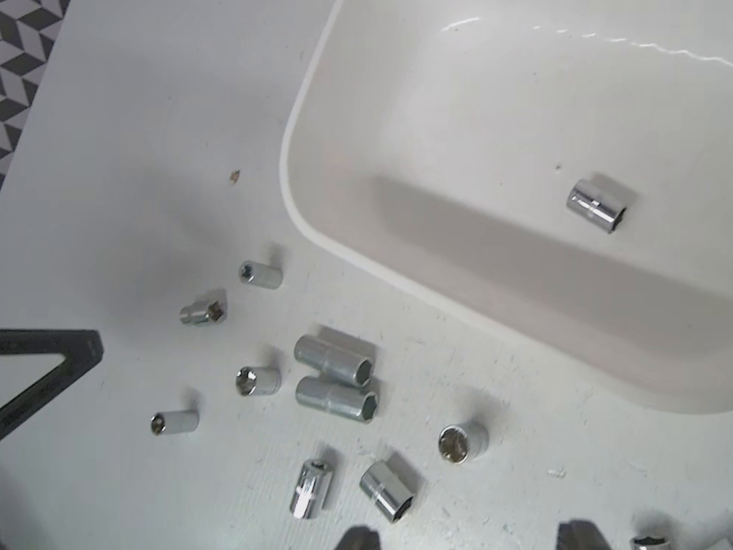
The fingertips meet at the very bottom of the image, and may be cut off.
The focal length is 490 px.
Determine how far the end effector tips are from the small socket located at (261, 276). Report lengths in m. About 0.236 m.
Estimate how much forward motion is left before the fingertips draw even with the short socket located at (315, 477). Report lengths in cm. About 12.5 cm.
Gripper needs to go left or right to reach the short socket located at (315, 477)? Left.
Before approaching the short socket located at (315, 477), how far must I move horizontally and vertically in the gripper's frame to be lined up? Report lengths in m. Left by 0.064 m / down by 0.131 m.
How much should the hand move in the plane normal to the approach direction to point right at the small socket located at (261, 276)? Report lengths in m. Left by 0.105 m / down by 0.058 m.
